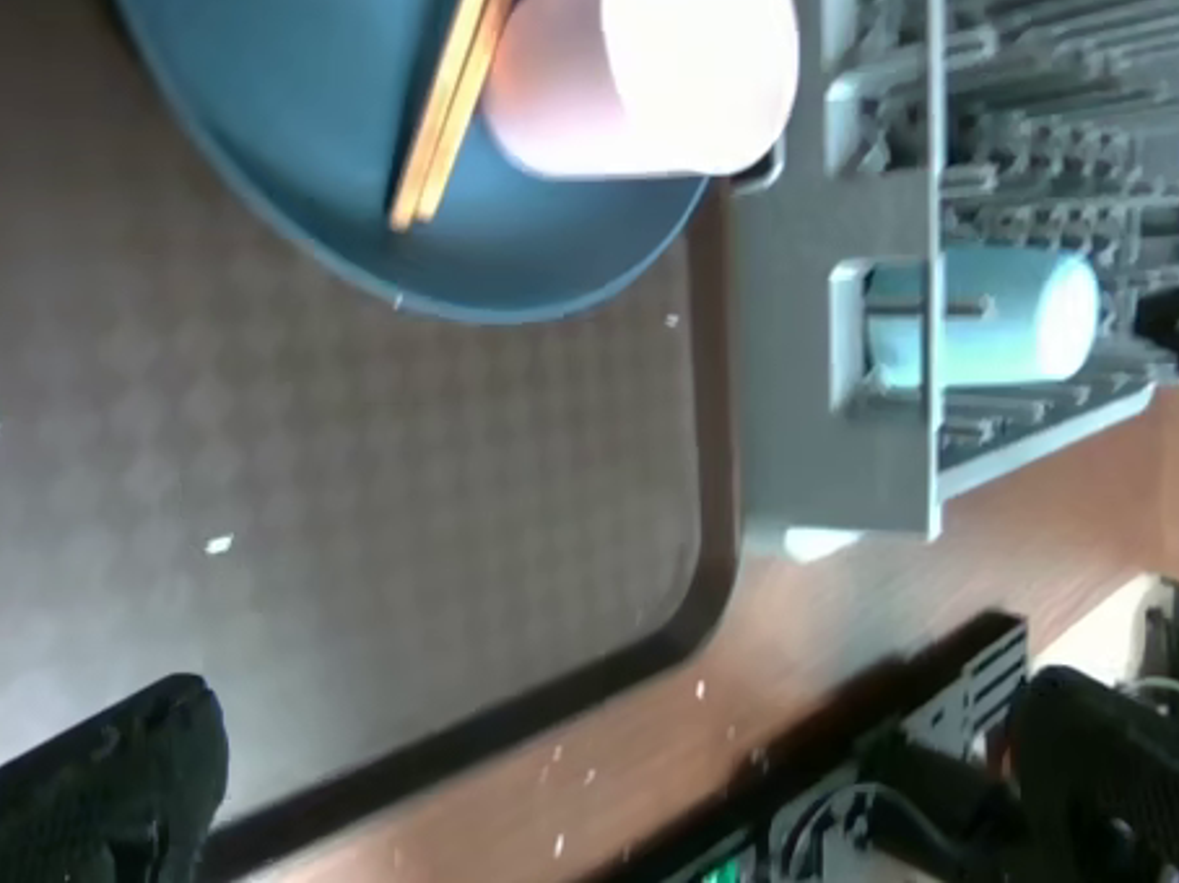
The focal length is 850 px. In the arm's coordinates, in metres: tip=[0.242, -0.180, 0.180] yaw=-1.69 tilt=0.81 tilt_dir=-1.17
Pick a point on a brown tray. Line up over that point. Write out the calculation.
Brown tray: pixel (151, 466)
Going straight down, the gripper lands at: (155, 489)
Gap right in the picture ≈ -0.001 m
Gap up in the picture ≈ 0.007 m
Picture right, in the arm's axes = (cos(yaw), sin(yaw)) = (cos(-1.69), sin(-1.69)) = (-0.119, -0.993)
Picture up, in the arm's axes = (-sin(yaw), cos(yaw)) = (0.993, -0.119)
Move = gap right × picture right + gap up × picture up = -0.001 × (-0.119, -0.993) + 0.007 × (0.993, -0.119) = (0.007, 0.000) m
Goal = tip + move = (0.242, -0.180) + (0.007, 0.000) = (0.249, -0.180) m
Length of the move = √(0.007² + 0.000²) = 0.007 m
Lined up before moving (within 0.02 m)? 0.007 < 0.02, so yes
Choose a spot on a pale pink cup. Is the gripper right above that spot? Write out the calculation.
Pale pink cup: pixel (647, 53)
Going straight down, the gripper lands at: (155, 489)
Gap right in the picture ≈ 0.101 m
Gap up in the picture ≈ 0.119 m
Picture right, in the arm's axes = (cos(yaw), sin(yaw)) = (cos(-1.69), sin(-1.69)) = (-0.119, -0.993)
Picture up, in the arm's axes = (-sin(yaw), cos(yaw)) = (0.993, -0.119)
Move = gap right × picture right + gap up × picture up = 0.101 × (-0.119, -0.993) + 0.119 × (0.993, -0.119) = (0.106, -0.114) m
Goal = tip + move = (0.242, -0.180) + (0.106, -0.114) = (0.348, -0.294) m
Length of the move = √(0.106² + (-0.114)²) = 0.156 m
Lined up (within 0.02 m)? 0.156 ≥ 0.02, so no
